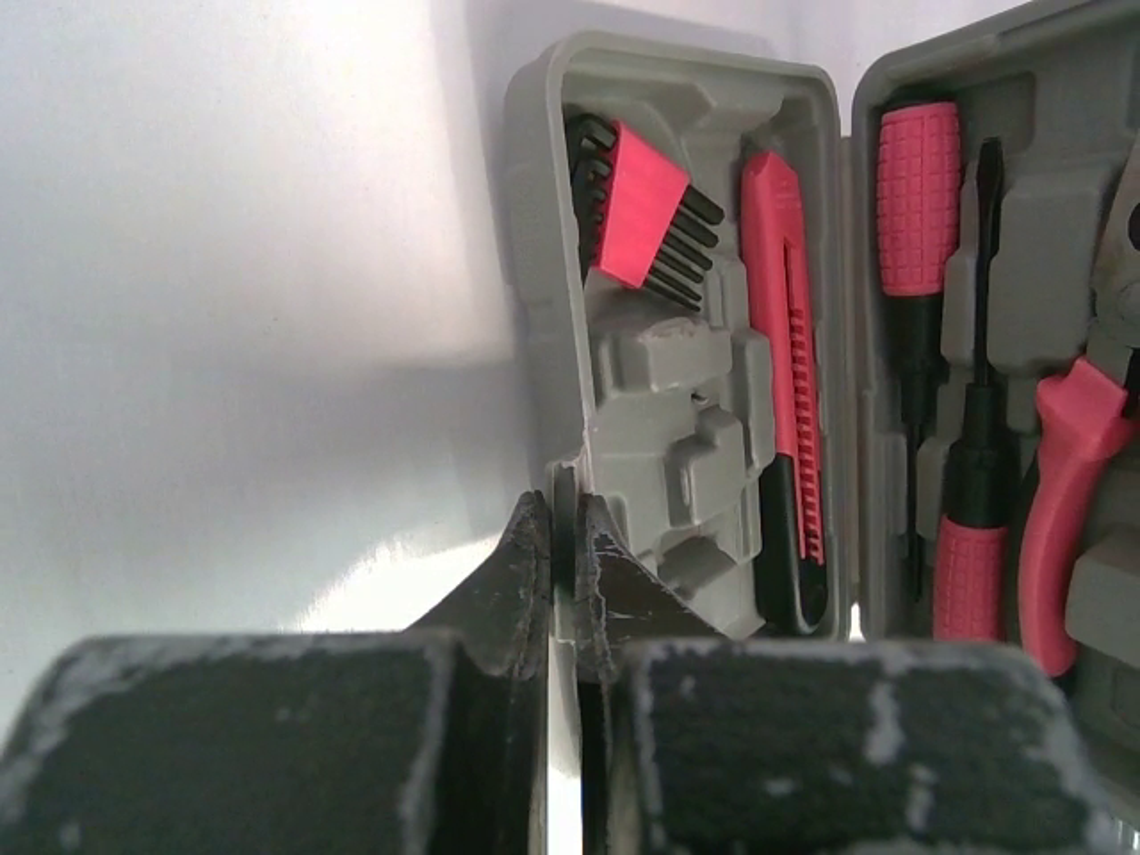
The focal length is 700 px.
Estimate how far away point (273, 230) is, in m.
0.122
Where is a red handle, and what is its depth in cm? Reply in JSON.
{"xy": [968, 569], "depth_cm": 19.6}
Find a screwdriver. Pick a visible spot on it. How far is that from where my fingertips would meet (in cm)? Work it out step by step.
Where the fingertips would meet: pixel (564, 515), depth ~ 14.9 cm
Screwdriver: pixel (916, 187), depth ~ 18.9 cm
Forward = object depth - fingertip depth = 18.9 - 14.9 = 4.0 cm
Right of the fingertips ~ 9.6 cm
Down from the fingertips ~ -8.5 cm
Total distance = sqrt(forward**2 + right**2 + down**2) = sqrt(4.0**2 + 9.6**2 + (-8.5)**2) = 13.4 cm
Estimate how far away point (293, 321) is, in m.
0.126
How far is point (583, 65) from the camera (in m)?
0.144
